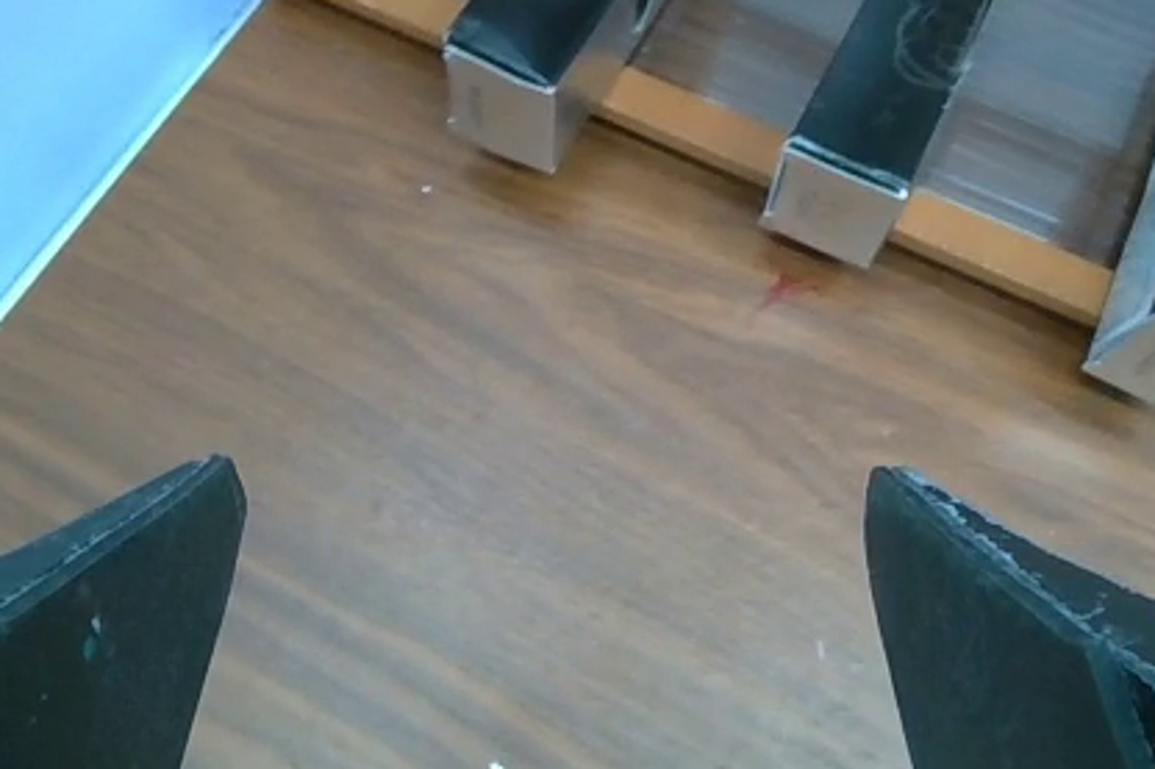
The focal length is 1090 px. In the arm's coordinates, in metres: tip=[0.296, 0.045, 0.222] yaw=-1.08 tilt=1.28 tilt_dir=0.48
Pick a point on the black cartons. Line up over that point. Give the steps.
Black cartons: pixel (912, 59)
Going straight down, the gripper lands at: (535, 680)
Offset right in the picture ≈ 0.116 m
Offset up in the picture ≈ 0.186 m
Picture right, in the arm's axes = (cos(yaw), sin(yaw)) = (cos(-1.08), sin(-1.08)) = (0.471, -0.882)
Picture up, in the arm's axes = (-sin(yaw), cos(yaw)) = (0.882, 0.471)
Move = offset right · picture right + offset up · picture up = 0.116 · (0.471, -0.882) + 0.186 · (0.882, 0.471) = (0.219, -0.015) m
Goal = tip + move = (0.296, 0.045) + (0.219, -0.015) = (0.515, 0.030) m
Distance to move = √(0.219² + (-0.015)²) = 0.220 m
Already lined up (within 0.02 m)? 0.220 ≥ 0.02, so no
